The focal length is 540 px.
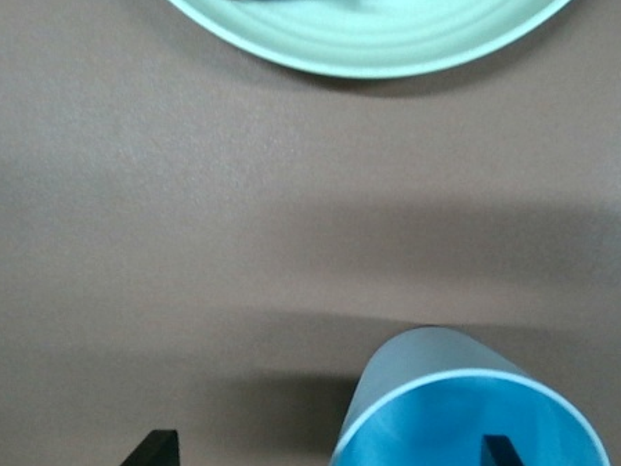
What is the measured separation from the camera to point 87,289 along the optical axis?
22.3cm

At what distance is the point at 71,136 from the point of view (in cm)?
21.8

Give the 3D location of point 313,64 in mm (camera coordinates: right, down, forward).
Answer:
(1, -55, 179)

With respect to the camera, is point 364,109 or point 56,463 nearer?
point 364,109

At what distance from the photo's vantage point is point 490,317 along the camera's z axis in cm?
20.8

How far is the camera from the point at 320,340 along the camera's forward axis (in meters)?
0.216

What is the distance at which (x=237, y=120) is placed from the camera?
211 mm

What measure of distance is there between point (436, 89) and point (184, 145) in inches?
3.89

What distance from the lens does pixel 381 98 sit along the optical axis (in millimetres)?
206

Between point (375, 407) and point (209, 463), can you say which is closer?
point (375, 407)

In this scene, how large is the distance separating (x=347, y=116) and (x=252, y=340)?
9.6 centimetres

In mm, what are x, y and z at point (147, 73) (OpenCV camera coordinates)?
(-61, -60, 213)

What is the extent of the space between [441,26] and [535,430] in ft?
0.482

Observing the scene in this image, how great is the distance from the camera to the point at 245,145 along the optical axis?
212 millimetres

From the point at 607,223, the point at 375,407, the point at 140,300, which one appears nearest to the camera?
the point at 375,407

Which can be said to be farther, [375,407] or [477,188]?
[477,188]

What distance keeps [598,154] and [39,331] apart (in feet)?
0.767

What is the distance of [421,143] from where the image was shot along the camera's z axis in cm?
20.5

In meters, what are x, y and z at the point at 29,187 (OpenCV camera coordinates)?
(-0.109, -0.017, 0.221)

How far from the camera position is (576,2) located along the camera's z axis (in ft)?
0.643

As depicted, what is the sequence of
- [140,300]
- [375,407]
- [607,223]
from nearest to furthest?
[375,407] < [607,223] < [140,300]

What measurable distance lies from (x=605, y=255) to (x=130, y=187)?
0.189 metres

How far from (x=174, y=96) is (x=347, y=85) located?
0.217ft
